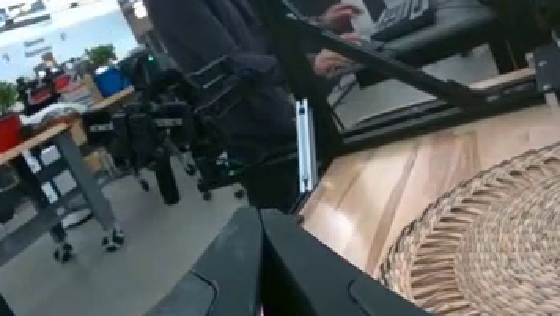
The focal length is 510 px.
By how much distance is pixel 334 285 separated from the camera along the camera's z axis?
73 millimetres

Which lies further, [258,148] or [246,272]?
[258,148]

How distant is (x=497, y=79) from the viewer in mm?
829

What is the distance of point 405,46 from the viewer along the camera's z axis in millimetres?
1117

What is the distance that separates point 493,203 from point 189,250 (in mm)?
2583

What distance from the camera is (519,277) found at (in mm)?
404

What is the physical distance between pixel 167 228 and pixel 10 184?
114.9 centimetres

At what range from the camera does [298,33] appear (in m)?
0.780

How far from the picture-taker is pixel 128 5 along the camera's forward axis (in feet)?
15.545

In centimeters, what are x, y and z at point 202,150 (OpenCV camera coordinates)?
(-14.5, -1.5, 93.7)

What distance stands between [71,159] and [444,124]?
3.153 metres

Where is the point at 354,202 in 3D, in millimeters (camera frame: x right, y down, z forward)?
(89, 54, 656)

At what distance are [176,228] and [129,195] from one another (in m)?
1.328

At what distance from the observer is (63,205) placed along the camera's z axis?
386.1 centimetres

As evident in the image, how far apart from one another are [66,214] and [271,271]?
4.212 metres

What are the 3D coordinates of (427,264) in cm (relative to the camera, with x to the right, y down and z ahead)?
(12.3, 9.1, 46.1)

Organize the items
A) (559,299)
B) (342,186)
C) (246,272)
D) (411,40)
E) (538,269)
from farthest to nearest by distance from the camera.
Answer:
1. (411,40)
2. (342,186)
3. (538,269)
4. (559,299)
5. (246,272)

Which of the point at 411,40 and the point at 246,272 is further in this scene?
the point at 411,40

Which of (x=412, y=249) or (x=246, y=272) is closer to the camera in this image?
(x=246, y=272)

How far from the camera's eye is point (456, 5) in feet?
3.960

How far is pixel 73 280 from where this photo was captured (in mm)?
3218

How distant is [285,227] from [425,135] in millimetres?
701

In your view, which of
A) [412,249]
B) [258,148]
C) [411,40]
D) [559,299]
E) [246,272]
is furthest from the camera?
[411,40]
